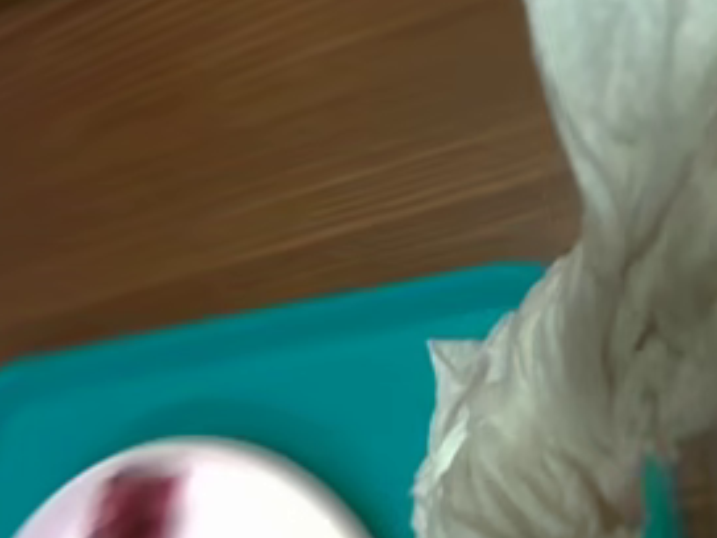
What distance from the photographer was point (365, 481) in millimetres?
326

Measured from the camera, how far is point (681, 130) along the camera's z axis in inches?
3.40

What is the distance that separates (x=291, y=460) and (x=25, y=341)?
144 millimetres

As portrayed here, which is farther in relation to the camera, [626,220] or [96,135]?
[96,135]

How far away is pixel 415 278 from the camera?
337 mm

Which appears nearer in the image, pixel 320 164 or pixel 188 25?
pixel 320 164

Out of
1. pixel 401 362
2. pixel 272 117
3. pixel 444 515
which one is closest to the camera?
pixel 444 515

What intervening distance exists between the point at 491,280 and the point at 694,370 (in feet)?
0.733

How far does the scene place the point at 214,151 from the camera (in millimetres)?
389

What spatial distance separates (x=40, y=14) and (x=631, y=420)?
426 mm

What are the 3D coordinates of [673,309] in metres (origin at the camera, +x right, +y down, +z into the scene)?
(0.034, 0.004, 0.087)

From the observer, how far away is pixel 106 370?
0.381 m

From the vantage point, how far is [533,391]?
8.3cm

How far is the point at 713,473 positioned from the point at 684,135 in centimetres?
22.2

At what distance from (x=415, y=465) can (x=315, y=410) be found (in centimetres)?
4.7

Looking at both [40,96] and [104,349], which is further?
[40,96]

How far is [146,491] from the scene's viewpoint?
0.340 meters

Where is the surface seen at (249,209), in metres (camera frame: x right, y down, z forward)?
(-0.043, -0.025, 0.375)

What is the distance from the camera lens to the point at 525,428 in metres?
0.082

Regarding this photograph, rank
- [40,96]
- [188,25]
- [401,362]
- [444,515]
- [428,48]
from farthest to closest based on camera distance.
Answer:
[40,96], [188,25], [428,48], [401,362], [444,515]

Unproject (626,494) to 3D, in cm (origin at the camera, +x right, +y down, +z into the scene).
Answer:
(2.6, 2.2, 8.1)

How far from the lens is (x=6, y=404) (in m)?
0.399

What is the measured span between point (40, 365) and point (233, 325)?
9.0 cm
